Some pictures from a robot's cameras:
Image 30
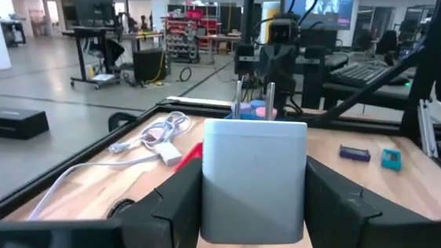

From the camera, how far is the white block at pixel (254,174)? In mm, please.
90 mm
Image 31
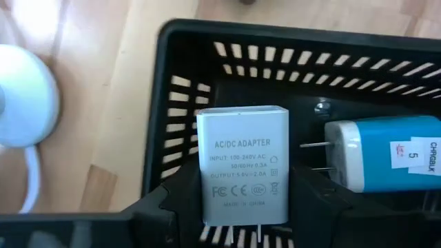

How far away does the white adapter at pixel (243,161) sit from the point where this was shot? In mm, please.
89 mm
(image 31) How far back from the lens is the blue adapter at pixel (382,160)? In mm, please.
94 mm
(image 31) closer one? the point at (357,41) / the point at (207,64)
the point at (357,41)
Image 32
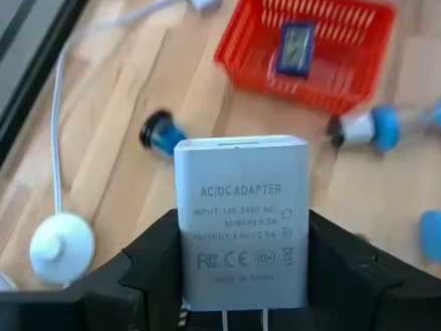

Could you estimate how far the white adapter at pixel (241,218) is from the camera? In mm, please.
85 mm
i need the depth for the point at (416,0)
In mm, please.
380 mm
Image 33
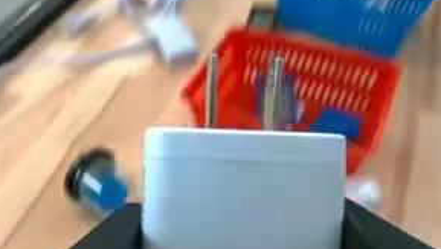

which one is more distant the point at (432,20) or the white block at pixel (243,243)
the point at (432,20)
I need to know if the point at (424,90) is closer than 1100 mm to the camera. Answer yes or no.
yes
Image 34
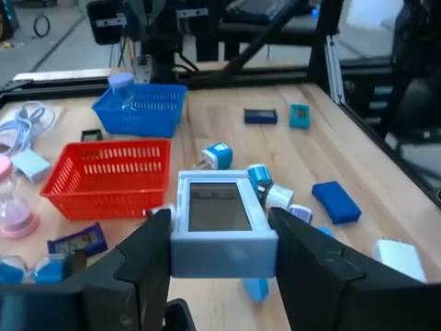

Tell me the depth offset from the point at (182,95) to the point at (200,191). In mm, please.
-426 mm
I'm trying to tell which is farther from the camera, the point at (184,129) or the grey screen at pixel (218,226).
the point at (184,129)
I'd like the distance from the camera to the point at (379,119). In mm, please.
819 mm
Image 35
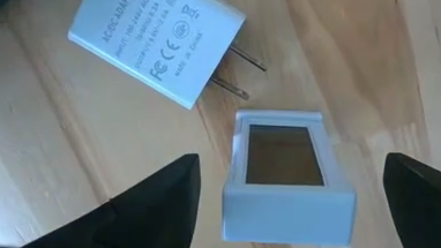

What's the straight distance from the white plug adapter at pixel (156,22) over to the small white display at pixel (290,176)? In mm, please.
61 mm
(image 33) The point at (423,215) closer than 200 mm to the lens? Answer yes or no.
no
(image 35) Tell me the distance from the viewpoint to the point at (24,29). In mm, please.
145 mm
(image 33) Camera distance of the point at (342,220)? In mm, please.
94 mm
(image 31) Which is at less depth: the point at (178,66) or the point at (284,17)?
the point at (178,66)
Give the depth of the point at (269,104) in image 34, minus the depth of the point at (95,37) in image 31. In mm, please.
497 mm
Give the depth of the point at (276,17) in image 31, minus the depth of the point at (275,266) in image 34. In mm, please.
33 mm
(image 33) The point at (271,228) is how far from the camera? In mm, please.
91 mm
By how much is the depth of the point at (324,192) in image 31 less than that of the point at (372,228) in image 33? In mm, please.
21 mm
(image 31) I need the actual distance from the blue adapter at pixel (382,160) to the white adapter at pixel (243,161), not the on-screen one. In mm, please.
60 mm
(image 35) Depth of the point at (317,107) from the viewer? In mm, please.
147 mm
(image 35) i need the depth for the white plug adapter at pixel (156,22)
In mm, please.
116 mm
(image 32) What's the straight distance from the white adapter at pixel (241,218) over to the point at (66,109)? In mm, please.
367 mm
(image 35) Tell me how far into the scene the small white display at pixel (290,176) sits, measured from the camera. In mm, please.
102 mm
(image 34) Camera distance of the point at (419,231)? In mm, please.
379 mm
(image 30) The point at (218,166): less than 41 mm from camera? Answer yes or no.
no
